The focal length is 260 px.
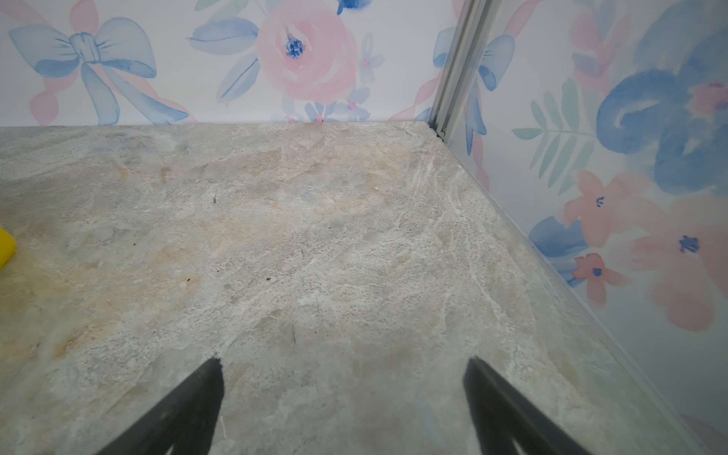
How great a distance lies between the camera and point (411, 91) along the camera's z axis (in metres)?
0.44

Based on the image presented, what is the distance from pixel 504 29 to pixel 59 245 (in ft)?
1.78

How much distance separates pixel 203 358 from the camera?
169 mm

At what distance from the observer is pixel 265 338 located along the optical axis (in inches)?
7.11

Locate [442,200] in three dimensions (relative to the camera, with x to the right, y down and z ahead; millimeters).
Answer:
(111, -28, 296)

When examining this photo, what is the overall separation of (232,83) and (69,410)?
0.38 metres

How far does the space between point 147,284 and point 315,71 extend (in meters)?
0.34

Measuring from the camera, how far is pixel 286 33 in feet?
1.16

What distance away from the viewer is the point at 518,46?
0.33 m

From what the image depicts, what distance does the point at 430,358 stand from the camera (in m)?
0.18

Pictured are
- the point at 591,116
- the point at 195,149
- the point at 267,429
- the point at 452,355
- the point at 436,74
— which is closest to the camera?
the point at 267,429

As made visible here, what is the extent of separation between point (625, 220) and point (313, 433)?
317 millimetres

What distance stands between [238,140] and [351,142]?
0.15 meters

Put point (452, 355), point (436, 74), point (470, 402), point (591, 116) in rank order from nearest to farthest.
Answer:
point (470, 402) → point (452, 355) → point (591, 116) → point (436, 74)

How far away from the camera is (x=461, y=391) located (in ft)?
0.55

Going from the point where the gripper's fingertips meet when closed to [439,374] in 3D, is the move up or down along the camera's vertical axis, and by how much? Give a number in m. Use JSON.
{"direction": "down", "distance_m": 0.044}

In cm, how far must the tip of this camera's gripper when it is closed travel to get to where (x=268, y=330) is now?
10.8

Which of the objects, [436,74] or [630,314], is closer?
[630,314]

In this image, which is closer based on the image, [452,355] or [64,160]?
[452,355]

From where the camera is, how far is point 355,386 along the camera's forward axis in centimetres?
16.5

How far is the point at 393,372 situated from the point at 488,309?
0.318 ft

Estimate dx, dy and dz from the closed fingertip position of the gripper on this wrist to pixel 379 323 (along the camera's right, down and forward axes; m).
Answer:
(0.026, 0.019, 0.100)

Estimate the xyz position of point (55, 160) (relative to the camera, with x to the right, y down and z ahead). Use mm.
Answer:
(-328, -69, 287)

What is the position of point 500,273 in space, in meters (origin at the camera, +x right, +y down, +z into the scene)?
(0.142, 0.041, 0.234)

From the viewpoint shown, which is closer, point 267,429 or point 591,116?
point 267,429

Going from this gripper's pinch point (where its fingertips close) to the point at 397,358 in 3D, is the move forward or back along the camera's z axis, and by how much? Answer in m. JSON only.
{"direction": "forward", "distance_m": 0.084}

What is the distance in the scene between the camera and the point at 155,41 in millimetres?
327
